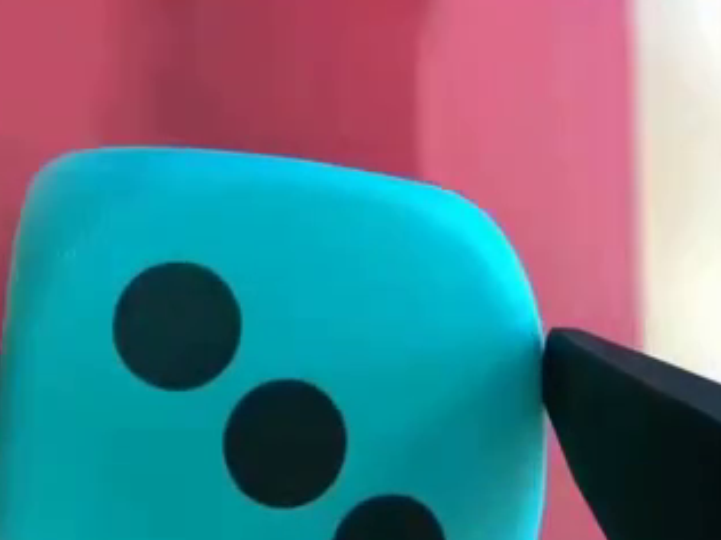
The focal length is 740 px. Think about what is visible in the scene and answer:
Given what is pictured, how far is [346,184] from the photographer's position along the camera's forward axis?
102 millimetres

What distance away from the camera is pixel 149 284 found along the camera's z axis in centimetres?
9.4

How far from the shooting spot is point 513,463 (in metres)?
0.110

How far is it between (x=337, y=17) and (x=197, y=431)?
13.1 cm

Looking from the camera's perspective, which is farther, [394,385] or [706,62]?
[706,62]

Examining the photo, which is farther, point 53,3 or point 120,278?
point 53,3

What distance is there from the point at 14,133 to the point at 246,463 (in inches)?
4.33

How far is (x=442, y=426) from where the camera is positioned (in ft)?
0.347

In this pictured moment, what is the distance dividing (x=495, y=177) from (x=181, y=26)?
0.296 ft

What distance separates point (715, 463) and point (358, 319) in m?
0.042

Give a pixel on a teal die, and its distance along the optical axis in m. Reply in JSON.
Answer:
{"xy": [268, 417], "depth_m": 0.098}

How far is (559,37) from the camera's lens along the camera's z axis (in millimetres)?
215

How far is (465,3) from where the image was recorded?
0.205 meters

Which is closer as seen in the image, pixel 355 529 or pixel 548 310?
pixel 355 529

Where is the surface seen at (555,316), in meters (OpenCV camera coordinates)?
(0.049, 0.012, 0.209)

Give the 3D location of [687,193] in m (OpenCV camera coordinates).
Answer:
(0.089, -0.021, 0.226)

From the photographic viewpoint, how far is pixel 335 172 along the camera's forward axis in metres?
0.103

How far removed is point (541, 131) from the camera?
211 mm
